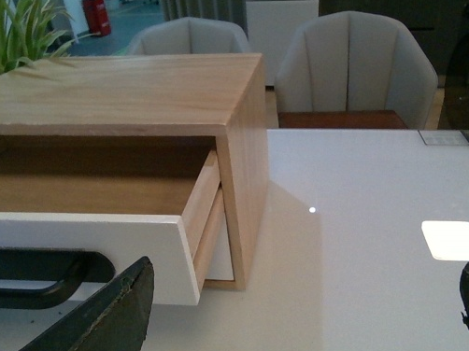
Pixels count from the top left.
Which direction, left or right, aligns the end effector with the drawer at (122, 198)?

left

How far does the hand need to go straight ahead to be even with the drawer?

25.3 cm

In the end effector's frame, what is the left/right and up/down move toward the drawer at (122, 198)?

16.8 cm to the left, then 13.2 cm down

